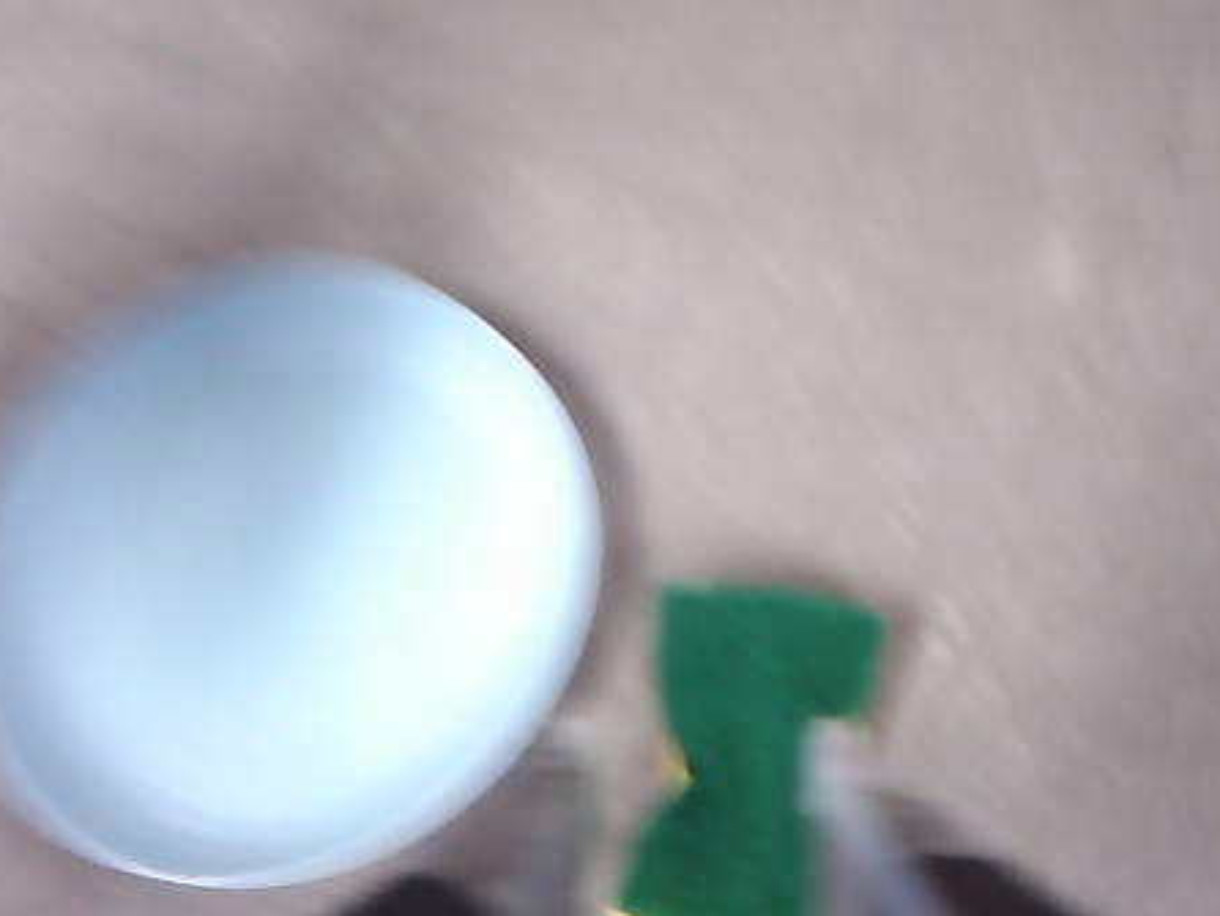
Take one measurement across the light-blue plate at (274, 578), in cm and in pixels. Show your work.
True size: about 19.8 cm
Edge pixels: (14, 802), (523, 362)
Size in pixels = sqrt((523 - 14)^2 + (802 - 362)^2) = 673 px
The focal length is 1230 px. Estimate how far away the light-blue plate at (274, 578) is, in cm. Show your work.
Depth = focal length * true size / size in pixels = 1230 * 19.8 / 673 = 36.2 cm
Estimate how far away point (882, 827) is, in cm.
10.5
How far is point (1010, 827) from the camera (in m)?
0.355
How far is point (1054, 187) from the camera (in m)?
0.429
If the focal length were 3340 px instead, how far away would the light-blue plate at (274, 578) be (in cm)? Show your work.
Depth = focal length * true size / size in pixels = 3340 * 19.8 / 673 = 98.3 cm
